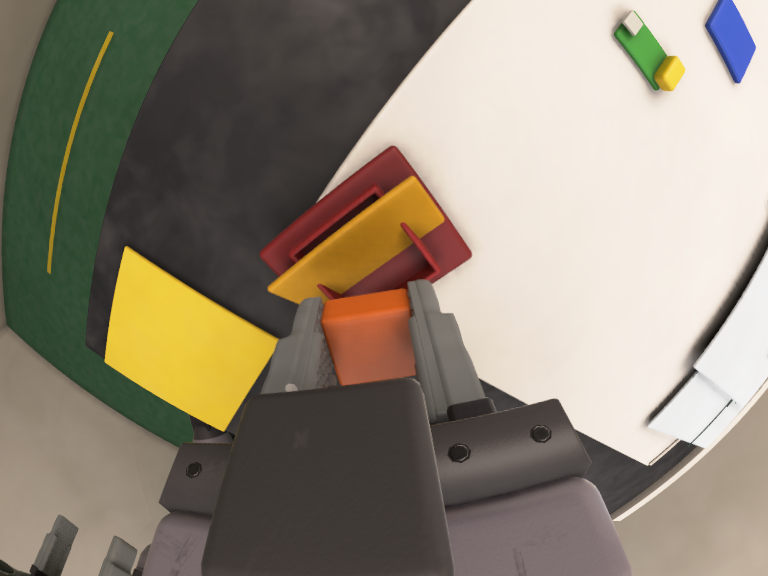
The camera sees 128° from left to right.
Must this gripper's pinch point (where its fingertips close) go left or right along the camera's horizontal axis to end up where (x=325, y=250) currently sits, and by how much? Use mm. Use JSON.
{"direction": "left", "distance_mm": 22}

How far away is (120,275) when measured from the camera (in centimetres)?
20.9

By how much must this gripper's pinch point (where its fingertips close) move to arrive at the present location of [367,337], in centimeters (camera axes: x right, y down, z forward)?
(0.0, 0.8, -1.6)

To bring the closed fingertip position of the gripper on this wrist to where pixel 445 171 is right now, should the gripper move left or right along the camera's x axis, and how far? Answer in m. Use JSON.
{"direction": "right", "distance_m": 0.041}

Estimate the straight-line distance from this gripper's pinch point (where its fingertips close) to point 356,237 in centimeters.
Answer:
3.9

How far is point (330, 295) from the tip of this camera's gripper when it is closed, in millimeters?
41

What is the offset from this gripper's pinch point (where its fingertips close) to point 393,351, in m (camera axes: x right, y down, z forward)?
(0.011, 0.015, -0.012)

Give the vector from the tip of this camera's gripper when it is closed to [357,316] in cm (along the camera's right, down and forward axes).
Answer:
(-0.4, -0.1, -2.0)

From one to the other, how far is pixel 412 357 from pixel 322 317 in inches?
1.69

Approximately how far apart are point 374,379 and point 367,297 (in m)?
0.038

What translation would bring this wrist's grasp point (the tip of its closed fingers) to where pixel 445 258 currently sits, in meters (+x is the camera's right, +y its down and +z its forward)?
(0.042, -0.029, 0.038)

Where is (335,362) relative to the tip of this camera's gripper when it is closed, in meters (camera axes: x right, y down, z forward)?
(-0.015, 0.021, -0.010)

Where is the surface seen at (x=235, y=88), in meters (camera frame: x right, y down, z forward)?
(-0.087, -0.117, 0.164)

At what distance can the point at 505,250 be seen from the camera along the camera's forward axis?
20.3cm

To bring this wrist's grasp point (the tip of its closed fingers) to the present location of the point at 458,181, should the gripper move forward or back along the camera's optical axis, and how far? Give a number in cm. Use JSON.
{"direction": "forward", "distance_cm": 2.5}

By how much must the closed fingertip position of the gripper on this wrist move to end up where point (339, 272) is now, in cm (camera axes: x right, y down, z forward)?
(-1.7, -2.1, 2.8)

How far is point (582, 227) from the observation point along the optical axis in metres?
0.197

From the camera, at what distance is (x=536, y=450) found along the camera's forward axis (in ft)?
0.193

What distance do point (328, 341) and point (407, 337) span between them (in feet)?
0.109

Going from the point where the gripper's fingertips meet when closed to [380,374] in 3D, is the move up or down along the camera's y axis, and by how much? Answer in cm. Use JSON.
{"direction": "down", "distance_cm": 2.7}
